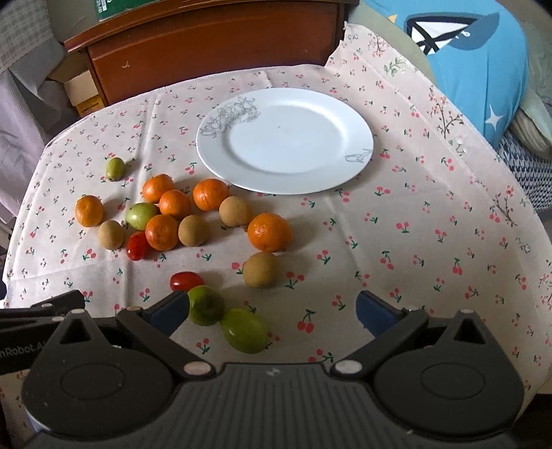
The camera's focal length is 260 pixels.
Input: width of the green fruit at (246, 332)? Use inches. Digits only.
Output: 1.4
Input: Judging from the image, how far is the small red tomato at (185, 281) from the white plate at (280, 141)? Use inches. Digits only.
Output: 7.6
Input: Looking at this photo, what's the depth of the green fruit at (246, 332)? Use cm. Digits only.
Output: 15.9
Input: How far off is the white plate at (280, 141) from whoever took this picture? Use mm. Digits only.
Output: 289
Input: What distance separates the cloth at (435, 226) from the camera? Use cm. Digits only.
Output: 22.3
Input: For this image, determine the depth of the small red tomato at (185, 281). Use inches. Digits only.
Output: 7.4
